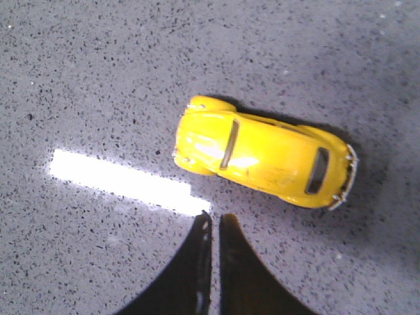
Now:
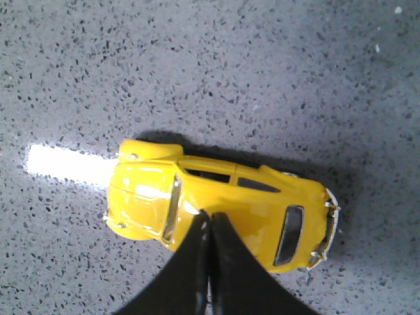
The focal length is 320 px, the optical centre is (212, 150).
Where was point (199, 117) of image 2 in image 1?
[241, 78]
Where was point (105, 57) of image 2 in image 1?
[173, 30]
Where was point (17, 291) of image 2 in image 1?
[84, 210]
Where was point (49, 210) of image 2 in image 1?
[118, 146]
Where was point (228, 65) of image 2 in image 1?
[266, 40]
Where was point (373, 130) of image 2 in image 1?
[376, 94]
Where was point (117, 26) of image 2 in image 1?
[184, 8]
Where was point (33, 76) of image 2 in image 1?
[117, 42]
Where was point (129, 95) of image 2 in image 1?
[188, 59]
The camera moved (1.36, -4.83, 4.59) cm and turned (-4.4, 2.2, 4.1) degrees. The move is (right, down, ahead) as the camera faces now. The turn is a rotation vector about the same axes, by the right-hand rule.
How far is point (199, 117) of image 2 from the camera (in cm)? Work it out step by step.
Match in image 1: (241, 78)
Lens distortion: small
With the camera's turn undone = (241, 78) rotated by (4.4, -2.2, -4.1) degrees = (223, 50)
Disparity in y = 50 − 117 = -67 px
Pixels from centre = 50 − 150 = -100 px
Depth = (focal length × move down − pixels from centre × move ahead) ÷ disparity = (320 × (-4.83) − (-100) × 4.59) ÷ (-67) = (-1545.6 − (-459)) ÷ (-67) = -1086.6 ÷ (-67) = 16.2 cm
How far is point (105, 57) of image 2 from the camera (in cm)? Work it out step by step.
Match in image 1: (173, 30)
Lens distortion: small
With the camera's turn undone = (173, 30) rotated by (4.4, -2.2, -4.1) degrees = (149, 4)
Disparity in y = 4 − 57 = -53 px
Pixels from centre = 4 − 150 = -146 px
Depth = (focal length × move down − pixels from centre × move ahead) ÷ disparity = (320 × (-4.83) − (-146) × 4.59) ÷ (-53) = (-1545.6 − (-670.14)) ÷ (-53) = -875.46 ÷ (-53) = 16.5 cm
